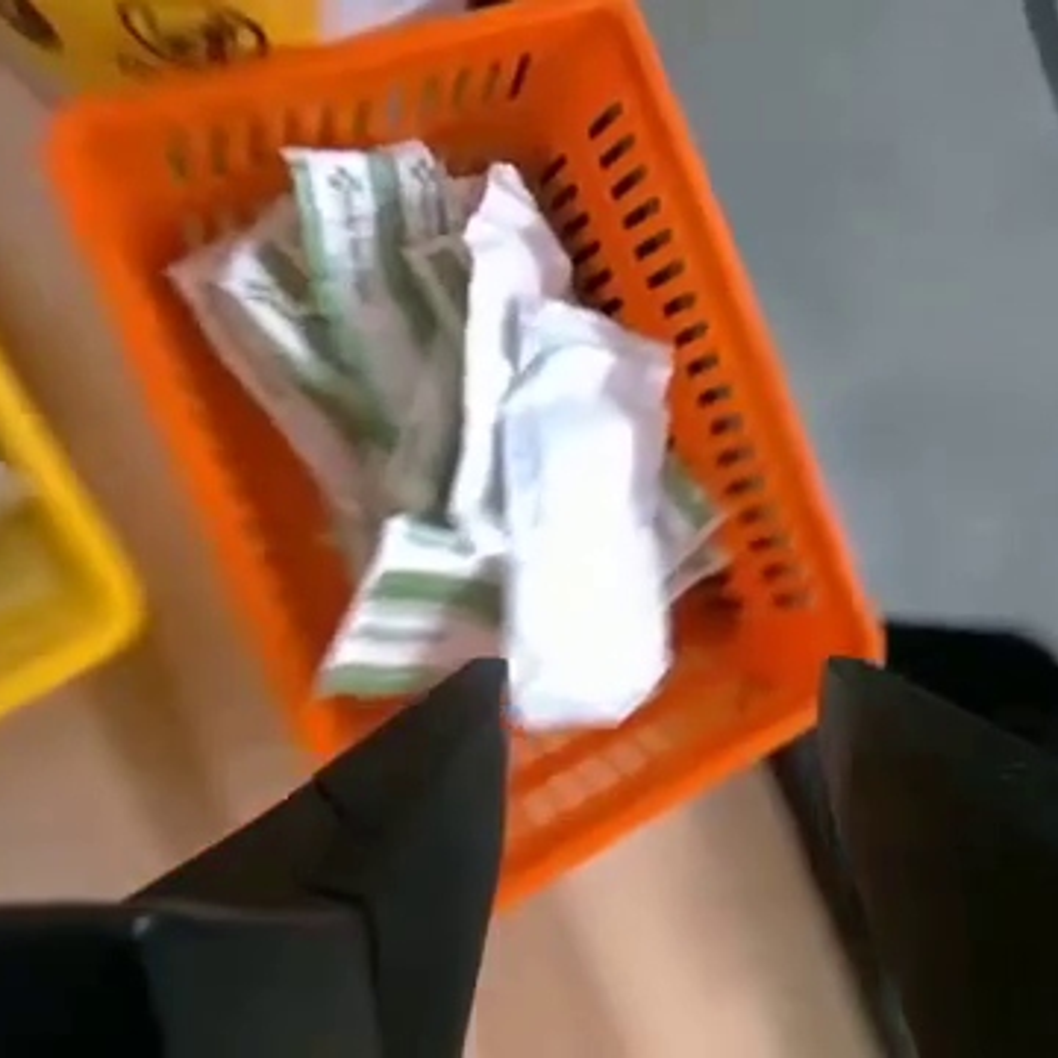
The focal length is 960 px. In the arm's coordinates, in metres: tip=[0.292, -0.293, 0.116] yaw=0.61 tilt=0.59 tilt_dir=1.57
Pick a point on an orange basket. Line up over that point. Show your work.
Orange basket: at (527, 86)
Going straight down, the gripper lands at: (442, 662)
Offset right in the image ≈ 0.005 m
Offset up in the image ≈ 0.121 m
Image right, in the arm's axes = (cos(yaw), sin(yaw)) = (cos(0.61), sin(0.61)) = (0.820, 0.573)
Image up, in the arm's axes = (-sin(yaw), cos(yaw)) = (-0.573, 0.820)
Move = offset right × image right + offset up × image up = 0.005 × (0.820, 0.573) + 0.121 × (-0.573, 0.820) = (-0.065, 0.102) m
Goal = tip + move = (0.292, -0.293) + (-0.065, 0.102) = (0.227, -0.191) m
Length of the move = √((-0.065)² + 0.102²) = 0.121 m
Lined up already (within 0.02 m)? 0.121 ≥ 0.02, so no
